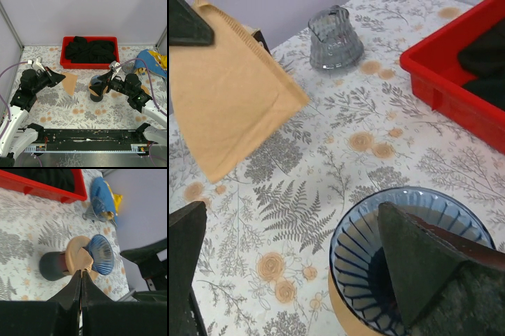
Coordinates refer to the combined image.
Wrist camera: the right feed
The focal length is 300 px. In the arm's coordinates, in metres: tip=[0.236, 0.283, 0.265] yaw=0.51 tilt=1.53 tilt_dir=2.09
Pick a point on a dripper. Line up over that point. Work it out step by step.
Dripper: pixel (364, 259)
Going straight down, the gripper lands at: (364, 316)
Offset right in the image ≈ 0.023 m
Offset up in the image ≈ 0.009 m
Image right, in the arm's axes = (cos(yaw), sin(yaw)) = (cos(0.51), sin(0.51)) = (0.873, 0.488)
Image up, in the arm's axes = (-sin(yaw), cos(yaw)) = (-0.488, 0.873)
Move = offset right × image right + offset up × image up = 0.023 × (0.873, 0.488) + 0.009 × (-0.488, 0.873) = (0.016, 0.019) m
New position = tip + move = (0.236, 0.283) + (0.016, 0.019) = (0.252, 0.302) m
Length of the move = √(0.016² + 0.019²) = 0.025 m
Lined up before moving (within 0.02 m)? 0.025 ≥ 0.02, so no
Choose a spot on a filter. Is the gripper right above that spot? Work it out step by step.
Filter: pixel (228, 98)
Going straight down, the gripper lands at: (364, 316)
Offset right in the image ≈ -0.054 m
Offset up in the image ≈ 0.113 m
Image right, in the arm's axes = (cos(yaw), sin(yaw)) = (cos(0.51), sin(0.51)) = (0.873, 0.488)
Image up, in the arm's axes = (-sin(yaw), cos(yaw)) = (-0.488, 0.873)
Move = offset right × image right + offset up × image up = -0.054 × (0.873, 0.488) + 0.113 × (-0.488, 0.873) = (-0.102, 0.072) m
New position = tip + move = (0.236, 0.283) + (-0.102, 0.072) = (0.134, 0.355) m
Length of the move = √((-0.102)² + 0.072²) = 0.125 m
Lined up (within 0.02 m)? 0.125 ≥ 0.02, so no
